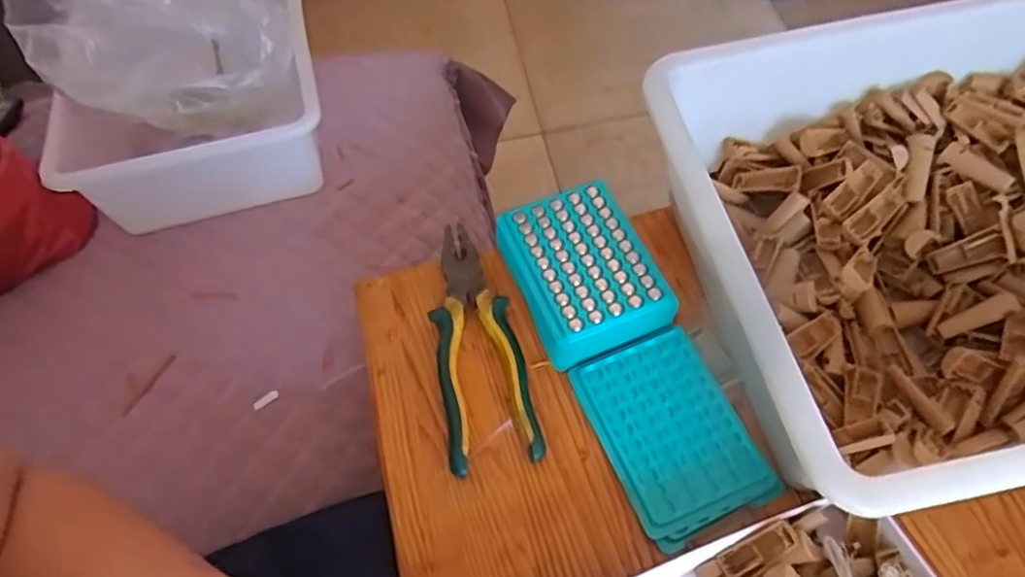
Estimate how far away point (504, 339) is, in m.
0.480
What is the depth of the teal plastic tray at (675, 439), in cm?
45.9
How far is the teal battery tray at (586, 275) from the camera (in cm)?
50.9
